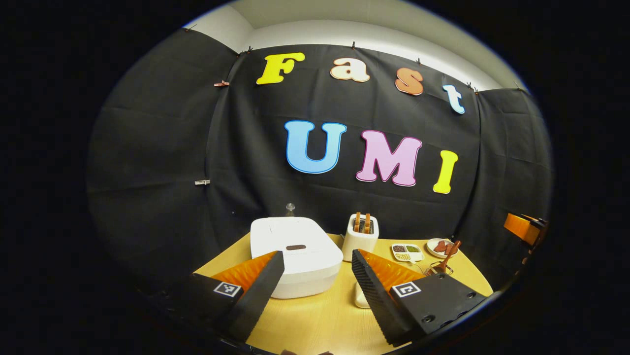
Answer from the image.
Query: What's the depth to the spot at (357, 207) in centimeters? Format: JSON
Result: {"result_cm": 81.5}
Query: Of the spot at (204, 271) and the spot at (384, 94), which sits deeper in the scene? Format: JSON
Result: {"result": "spot at (384, 94)"}
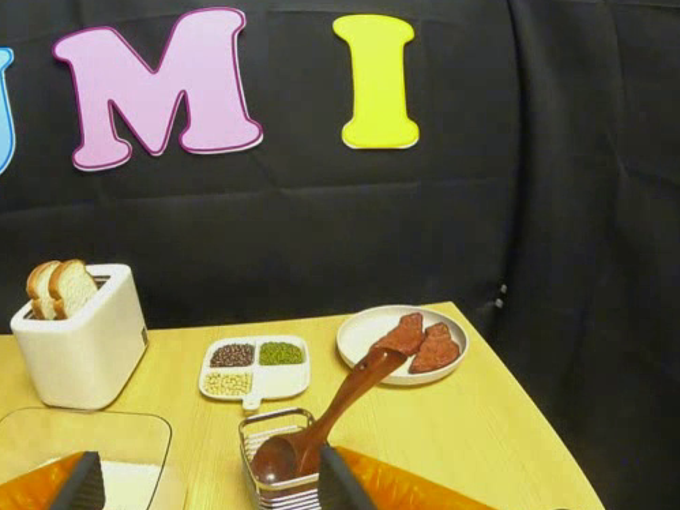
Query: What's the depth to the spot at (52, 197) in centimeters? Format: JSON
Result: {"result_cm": 68.4}
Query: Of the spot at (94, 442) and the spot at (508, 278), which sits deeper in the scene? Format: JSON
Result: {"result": "spot at (508, 278)"}
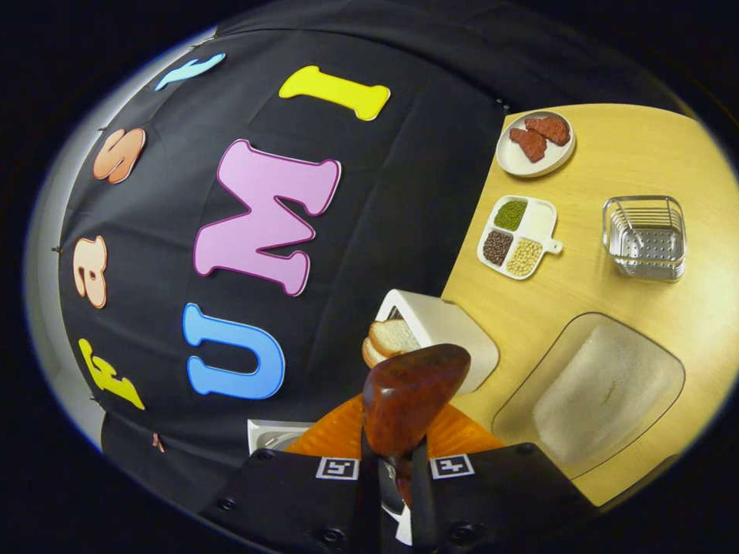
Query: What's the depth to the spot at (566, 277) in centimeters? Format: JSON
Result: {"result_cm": 27.7}
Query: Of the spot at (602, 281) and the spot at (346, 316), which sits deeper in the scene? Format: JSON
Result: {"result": "spot at (346, 316)"}
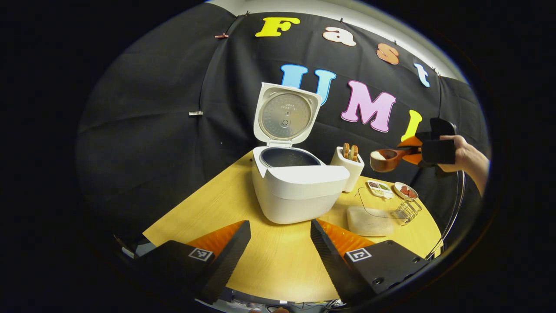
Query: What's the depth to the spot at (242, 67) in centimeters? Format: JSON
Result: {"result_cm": 68.3}
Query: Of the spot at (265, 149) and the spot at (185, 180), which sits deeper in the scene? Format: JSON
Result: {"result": "spot at (185, 180)"}
